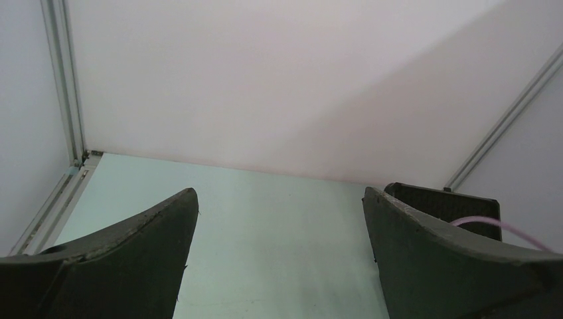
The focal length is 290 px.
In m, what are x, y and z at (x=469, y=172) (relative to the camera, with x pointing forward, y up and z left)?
(0.988, -0.041, -0.652)

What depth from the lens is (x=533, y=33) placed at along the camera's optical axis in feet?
2.360

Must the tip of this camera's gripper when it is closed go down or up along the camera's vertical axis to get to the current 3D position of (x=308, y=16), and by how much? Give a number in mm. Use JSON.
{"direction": "up", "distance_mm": 328}

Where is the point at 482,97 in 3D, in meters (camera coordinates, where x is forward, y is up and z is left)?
(0.822, 0.184, -0.580)

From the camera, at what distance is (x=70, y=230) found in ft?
1.806

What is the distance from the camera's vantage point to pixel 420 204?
69.5cm

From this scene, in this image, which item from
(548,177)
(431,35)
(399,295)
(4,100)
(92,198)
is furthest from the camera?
(548,177)

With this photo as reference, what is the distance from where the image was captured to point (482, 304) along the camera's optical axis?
6.2 cm

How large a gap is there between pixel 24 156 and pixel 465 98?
3.486 ft

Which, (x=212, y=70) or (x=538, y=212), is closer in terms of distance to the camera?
(x=212, y=70)

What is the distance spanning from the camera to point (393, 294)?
0.360ft

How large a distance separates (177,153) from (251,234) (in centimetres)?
31.2

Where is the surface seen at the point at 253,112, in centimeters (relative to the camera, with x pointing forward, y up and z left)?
(74.0, 12.4, 7.6)

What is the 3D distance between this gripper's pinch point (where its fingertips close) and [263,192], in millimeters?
649

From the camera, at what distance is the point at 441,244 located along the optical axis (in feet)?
0.253

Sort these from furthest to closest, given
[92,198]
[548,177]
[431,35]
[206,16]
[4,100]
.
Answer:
[548,177]
[431,35]
[92,198]
[206,16]
[4,100]

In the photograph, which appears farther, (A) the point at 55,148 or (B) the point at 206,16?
(A) the point at 55,148

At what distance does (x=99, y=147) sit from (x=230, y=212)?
1.260ft

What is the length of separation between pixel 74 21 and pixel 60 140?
0.267 meters

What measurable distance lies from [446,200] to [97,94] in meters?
0.872

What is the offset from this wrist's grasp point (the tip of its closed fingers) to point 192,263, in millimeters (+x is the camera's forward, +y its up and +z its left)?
(408, -184, 175)

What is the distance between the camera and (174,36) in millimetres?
598

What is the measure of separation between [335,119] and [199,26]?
412 millimetres

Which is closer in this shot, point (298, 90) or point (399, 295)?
point (399, 295)

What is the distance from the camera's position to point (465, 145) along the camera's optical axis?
3.075ft

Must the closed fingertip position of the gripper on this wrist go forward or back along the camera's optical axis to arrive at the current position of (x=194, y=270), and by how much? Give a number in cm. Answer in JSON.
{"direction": "forward", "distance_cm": 41.1}

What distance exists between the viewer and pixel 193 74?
656 millimetres
